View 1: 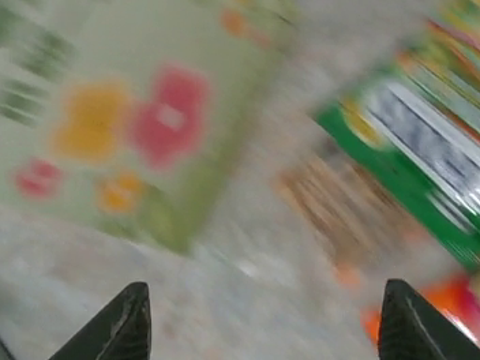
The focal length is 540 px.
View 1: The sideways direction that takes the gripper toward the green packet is right.
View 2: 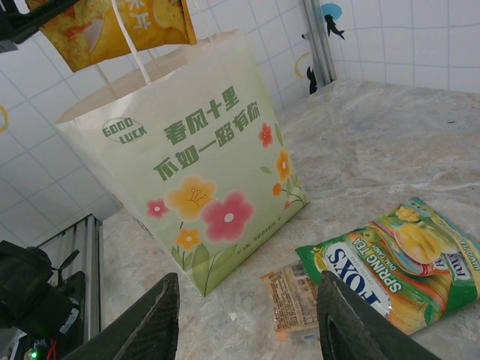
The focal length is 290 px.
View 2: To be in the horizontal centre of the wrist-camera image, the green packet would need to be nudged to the left.
